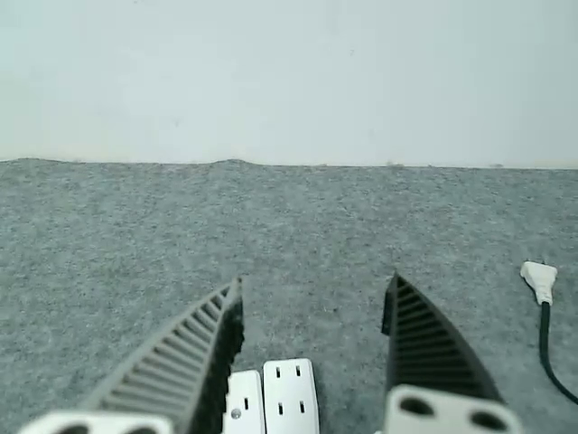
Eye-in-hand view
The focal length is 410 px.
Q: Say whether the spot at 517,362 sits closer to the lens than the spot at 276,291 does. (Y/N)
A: Y.
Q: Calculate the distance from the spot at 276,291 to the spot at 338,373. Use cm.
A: 8.0 centimetres.
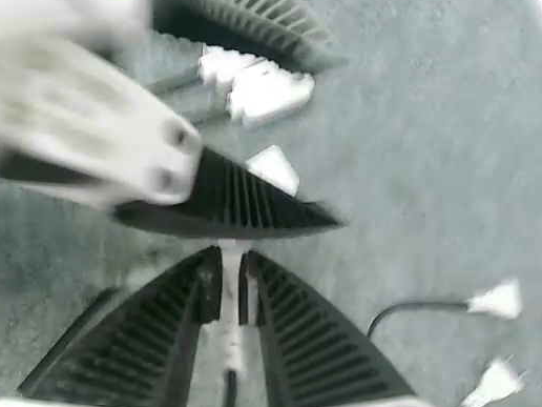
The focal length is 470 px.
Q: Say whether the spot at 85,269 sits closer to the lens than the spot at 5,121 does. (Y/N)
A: N.
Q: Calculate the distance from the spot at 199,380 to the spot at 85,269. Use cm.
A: 8.8 centimetres.
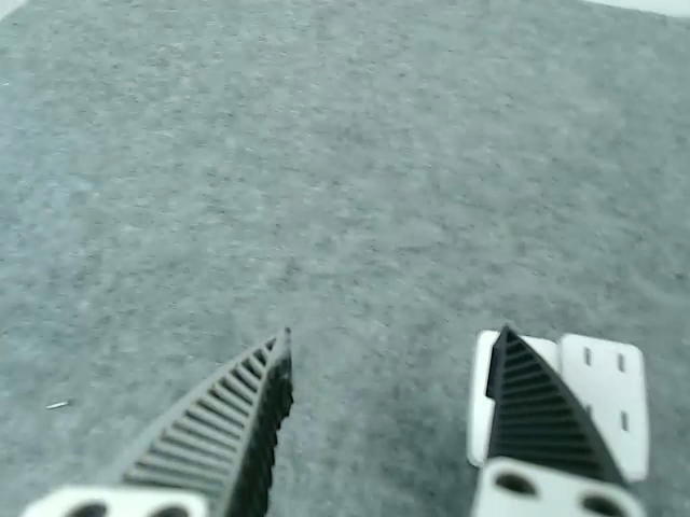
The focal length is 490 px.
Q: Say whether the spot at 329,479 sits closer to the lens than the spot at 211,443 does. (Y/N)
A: N.
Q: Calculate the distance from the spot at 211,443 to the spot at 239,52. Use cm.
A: 29.0 centimetres.
